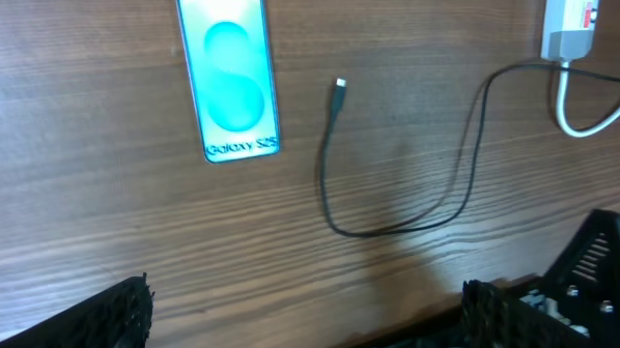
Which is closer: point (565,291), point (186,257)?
point (565,291)
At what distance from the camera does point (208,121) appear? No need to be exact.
about 12in
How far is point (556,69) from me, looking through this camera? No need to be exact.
about 17in
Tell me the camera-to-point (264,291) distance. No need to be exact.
about 14in
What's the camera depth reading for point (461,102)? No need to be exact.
about 15in
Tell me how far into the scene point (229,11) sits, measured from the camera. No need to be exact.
about 11in
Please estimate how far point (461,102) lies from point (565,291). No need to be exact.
about 9in
